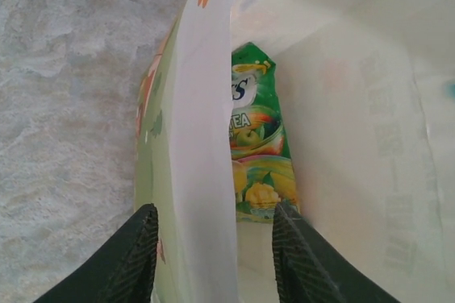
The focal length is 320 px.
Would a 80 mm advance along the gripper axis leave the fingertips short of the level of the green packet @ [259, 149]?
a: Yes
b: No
a
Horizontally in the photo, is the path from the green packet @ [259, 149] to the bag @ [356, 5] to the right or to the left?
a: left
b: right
b
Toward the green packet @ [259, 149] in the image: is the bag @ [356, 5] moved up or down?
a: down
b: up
a
